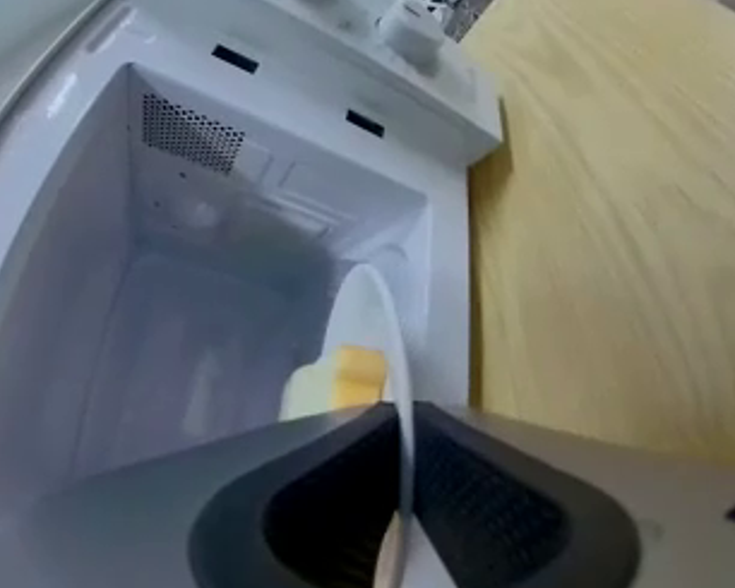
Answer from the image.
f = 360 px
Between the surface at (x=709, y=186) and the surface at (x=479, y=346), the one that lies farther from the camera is the surface at (x=479, y=346).
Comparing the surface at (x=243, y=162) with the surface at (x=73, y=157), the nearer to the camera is the surface at (x=73, y=157).
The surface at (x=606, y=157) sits 16 centimetres from the camera.
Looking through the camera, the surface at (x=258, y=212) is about 25 centimetres away.
